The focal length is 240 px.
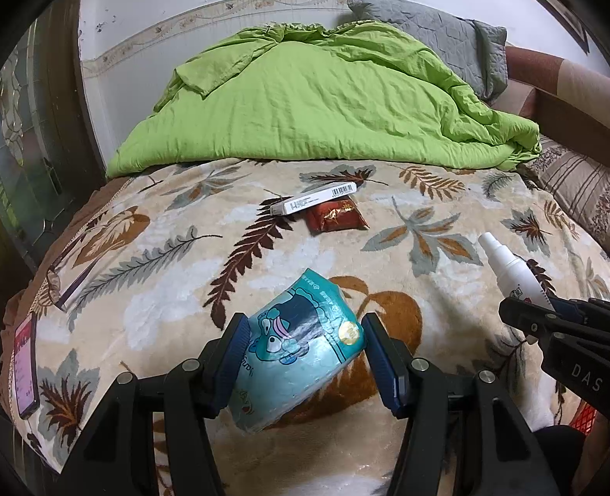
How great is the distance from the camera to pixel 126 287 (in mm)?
225

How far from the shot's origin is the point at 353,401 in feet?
0.453

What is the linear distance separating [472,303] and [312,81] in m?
0.583

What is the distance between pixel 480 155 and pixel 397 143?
9.95 inches

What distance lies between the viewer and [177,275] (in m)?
0.235

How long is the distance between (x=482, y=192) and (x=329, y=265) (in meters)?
0.396

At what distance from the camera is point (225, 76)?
463 mm

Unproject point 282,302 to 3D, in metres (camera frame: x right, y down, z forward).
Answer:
(-0.011, 0.026, 0.111)

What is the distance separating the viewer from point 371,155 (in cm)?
47.7

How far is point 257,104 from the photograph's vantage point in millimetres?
474

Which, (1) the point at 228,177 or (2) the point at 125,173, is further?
(2) the point at 125,173

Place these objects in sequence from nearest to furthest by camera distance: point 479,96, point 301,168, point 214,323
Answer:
point 214,323 < point 301,168 < point 479,96

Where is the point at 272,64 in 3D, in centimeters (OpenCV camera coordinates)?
(-8.5, -48.3, 48.8)

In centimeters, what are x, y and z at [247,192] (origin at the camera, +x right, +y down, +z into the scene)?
(-9.1, -8.7, 36.4)

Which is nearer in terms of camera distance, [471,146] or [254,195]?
[254,195]

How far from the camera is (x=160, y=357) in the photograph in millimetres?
159

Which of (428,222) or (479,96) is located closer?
(428,222)

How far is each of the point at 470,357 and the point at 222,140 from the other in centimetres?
56.3

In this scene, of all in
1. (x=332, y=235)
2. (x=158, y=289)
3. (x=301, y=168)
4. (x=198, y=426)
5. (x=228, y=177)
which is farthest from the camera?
(x=301, y=168)

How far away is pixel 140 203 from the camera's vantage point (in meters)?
0.376

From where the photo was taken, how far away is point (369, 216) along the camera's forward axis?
0.318 m

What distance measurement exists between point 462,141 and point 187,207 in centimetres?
69.9

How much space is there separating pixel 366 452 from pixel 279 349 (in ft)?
0.344
